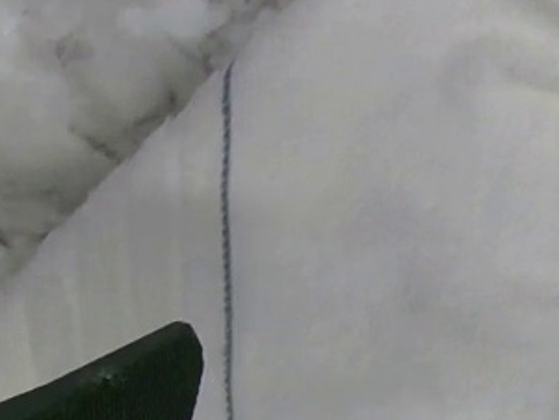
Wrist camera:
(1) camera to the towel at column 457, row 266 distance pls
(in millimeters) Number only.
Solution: 293
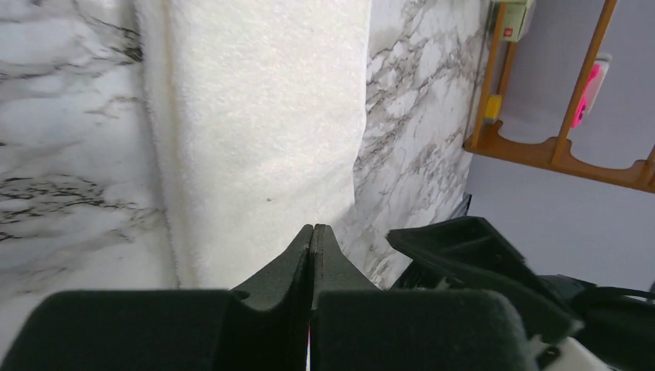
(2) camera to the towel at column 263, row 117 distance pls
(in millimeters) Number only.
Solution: 178
